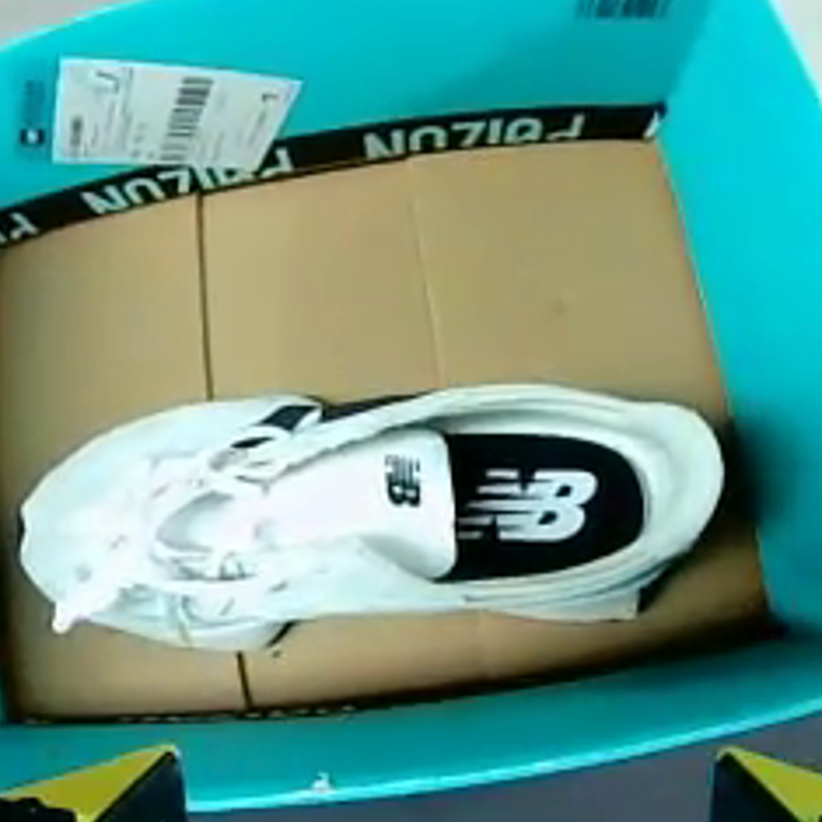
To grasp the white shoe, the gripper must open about 2.9 in.
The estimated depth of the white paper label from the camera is 11.0 in.
